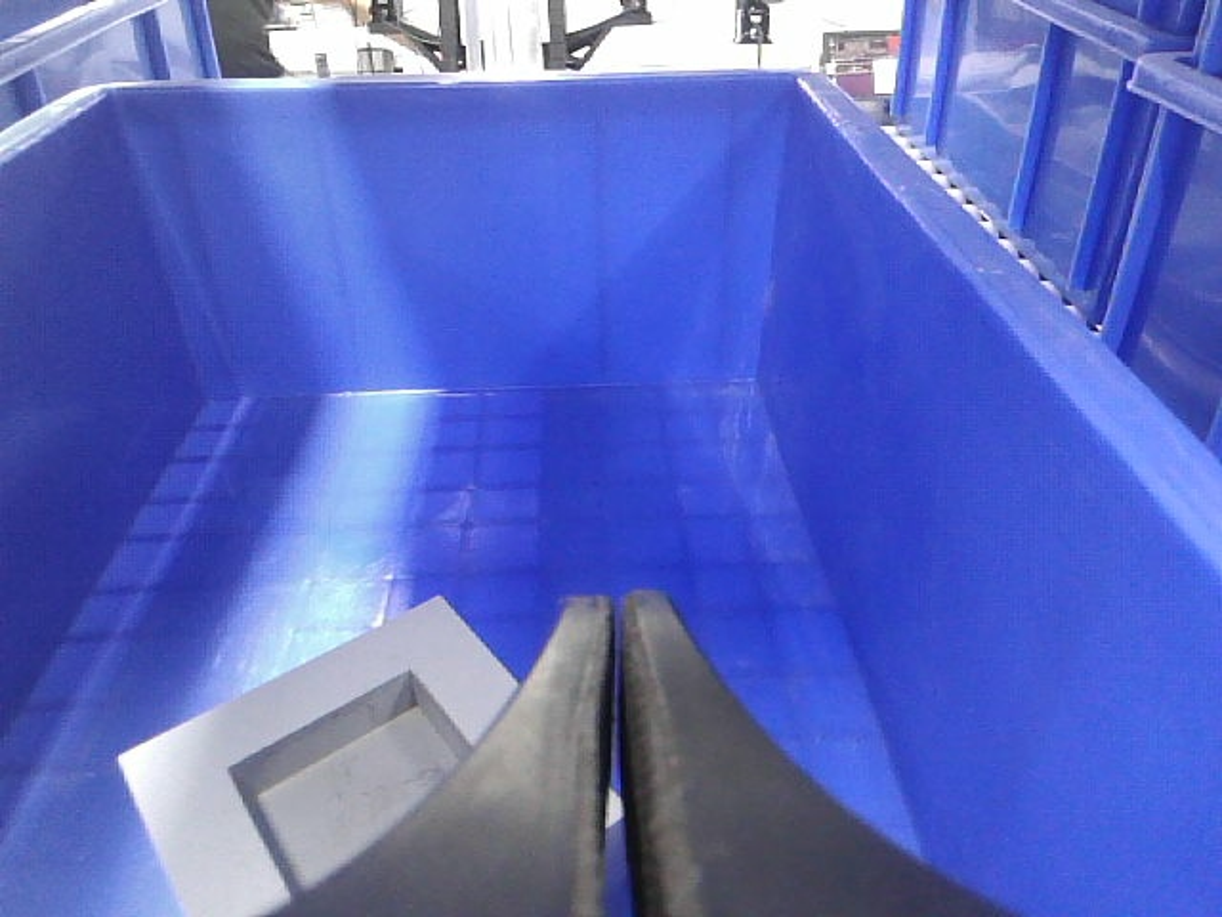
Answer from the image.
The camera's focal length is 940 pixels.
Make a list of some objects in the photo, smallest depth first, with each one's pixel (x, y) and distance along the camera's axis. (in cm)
blue plastic bin: [1163, 319]; 47.6 cm
blue plastic bin: [289, 369]; 52.4 cm
blue plastic bin: [50, 50]; 57.4 cm
blue plastic bin: [1028, 104]; 67.0 cm

